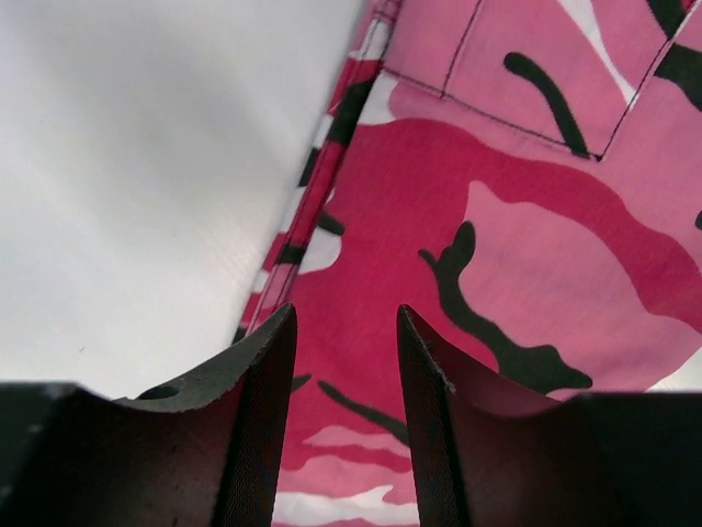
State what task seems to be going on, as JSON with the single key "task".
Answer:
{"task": "handling a piece of patterned fabric, possibly to grasp or fold it"}
How far would I have to move to get from the spot at [174, 152] to the spot at [461, 219] in a straight line, in centimetres?
Answer:
12.7 centimetres.
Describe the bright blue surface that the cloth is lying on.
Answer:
The surface under the cloth is not blue; it is plain white.
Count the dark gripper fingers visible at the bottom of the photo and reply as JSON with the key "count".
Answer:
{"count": 2}
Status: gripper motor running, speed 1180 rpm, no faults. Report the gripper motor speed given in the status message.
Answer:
1180 rpm
